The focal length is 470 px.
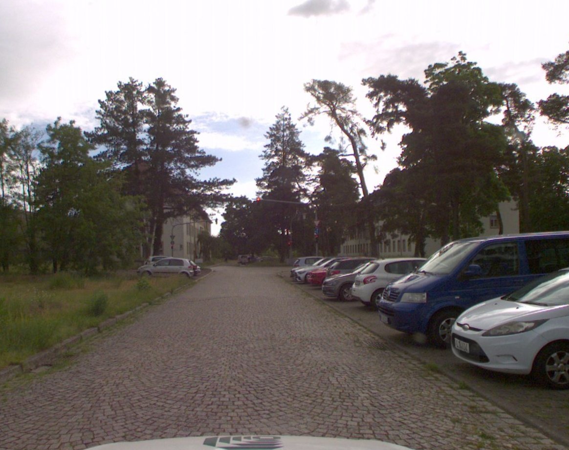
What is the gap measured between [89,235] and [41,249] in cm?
370

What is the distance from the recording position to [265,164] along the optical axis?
7568 centimetres

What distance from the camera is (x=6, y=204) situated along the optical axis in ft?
84.0

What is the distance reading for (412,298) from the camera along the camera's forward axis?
8.71m

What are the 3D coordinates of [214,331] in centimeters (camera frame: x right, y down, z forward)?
(-144, 211, 927)

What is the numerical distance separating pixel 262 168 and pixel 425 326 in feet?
229

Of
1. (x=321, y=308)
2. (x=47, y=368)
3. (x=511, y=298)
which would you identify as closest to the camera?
(x=47, y=368)

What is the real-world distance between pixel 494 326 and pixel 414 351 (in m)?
1.95

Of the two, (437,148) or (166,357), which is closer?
(166,357)

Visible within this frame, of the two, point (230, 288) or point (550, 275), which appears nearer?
point (550, 275)

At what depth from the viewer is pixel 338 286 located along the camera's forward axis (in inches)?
657

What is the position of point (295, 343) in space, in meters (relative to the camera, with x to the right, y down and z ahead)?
(0.15, 2.08, 8.41)

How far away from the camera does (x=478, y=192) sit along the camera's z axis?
149 ft

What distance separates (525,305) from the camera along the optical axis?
6473 millimetres

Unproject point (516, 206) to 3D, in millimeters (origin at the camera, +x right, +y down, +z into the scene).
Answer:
(38174, -2804, 84382)

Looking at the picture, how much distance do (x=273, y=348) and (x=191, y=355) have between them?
140 centimetres

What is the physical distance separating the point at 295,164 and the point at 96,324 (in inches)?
2539

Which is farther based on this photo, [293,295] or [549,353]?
[293,295]

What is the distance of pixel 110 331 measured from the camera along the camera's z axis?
9901 millimetres

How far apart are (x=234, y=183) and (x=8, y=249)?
29.0 m

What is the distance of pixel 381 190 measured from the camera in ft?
108

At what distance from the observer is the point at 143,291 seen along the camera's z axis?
17355mm

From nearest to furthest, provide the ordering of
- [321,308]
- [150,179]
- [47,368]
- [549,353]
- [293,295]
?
[549,353] < [47,368] < [321,308] < [293,295] < [150,179]
